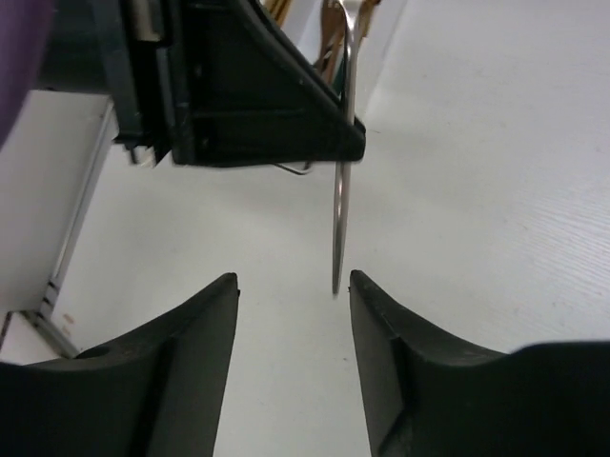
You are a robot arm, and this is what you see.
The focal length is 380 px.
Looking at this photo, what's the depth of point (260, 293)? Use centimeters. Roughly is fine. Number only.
40
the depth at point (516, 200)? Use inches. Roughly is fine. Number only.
12
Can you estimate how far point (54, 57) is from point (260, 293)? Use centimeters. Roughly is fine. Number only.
30
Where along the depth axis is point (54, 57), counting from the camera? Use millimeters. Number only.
138
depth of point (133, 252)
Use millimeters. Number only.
509
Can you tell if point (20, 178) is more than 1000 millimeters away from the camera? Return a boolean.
False
